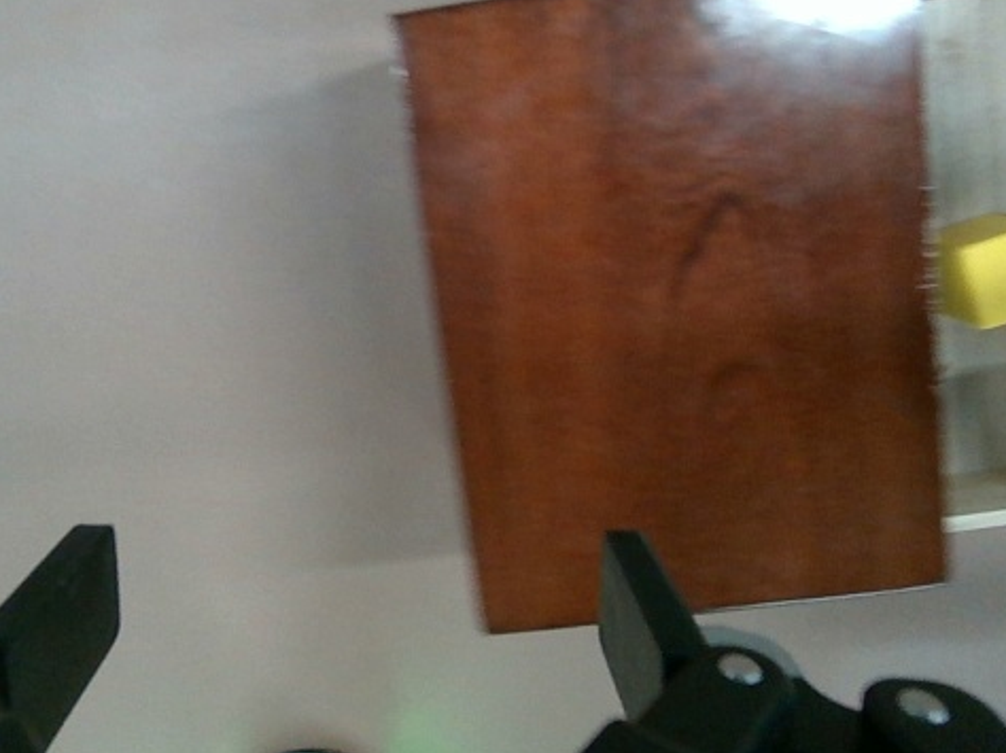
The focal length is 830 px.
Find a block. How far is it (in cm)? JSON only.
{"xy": [1000, 257], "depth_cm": 45.4}
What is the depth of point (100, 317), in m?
0.67
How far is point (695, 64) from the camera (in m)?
0.41
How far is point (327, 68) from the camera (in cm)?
62.7
